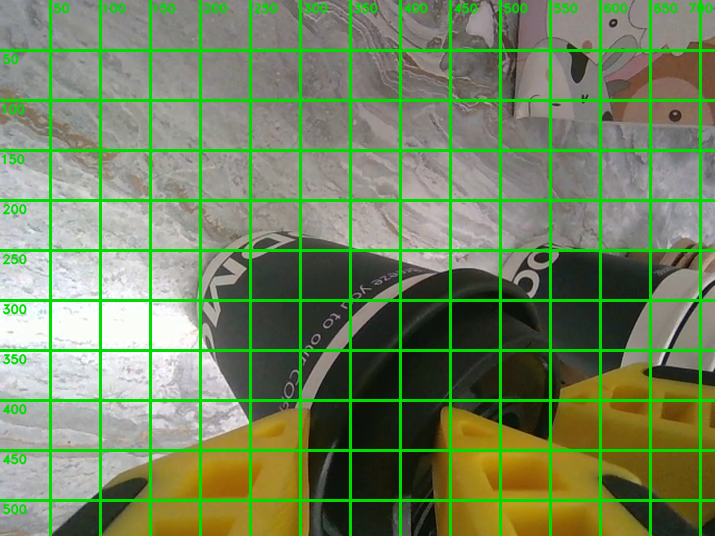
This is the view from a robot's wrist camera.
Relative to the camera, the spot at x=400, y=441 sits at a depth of 86 millimetres.
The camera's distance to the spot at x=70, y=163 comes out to 144 millimetres.
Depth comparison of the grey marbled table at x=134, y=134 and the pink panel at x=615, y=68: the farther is the pink panel.
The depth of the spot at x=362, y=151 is 206 millimetres.
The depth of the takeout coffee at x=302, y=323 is 113 millimetres.
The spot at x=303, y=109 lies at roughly 183 millimetres from the camera.
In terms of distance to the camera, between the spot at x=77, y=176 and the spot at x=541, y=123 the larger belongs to the spot at x=541, y=123.
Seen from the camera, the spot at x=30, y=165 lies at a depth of 138 millimetres.
